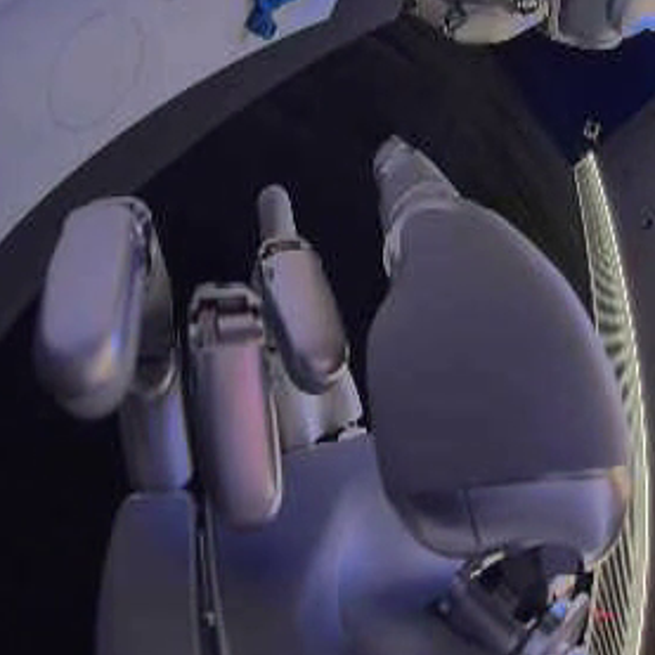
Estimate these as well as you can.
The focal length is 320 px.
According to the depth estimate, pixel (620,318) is 1.33m from the camera.
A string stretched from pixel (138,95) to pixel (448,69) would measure 1.64m.
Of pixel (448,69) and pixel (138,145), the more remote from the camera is pixel (448,69).
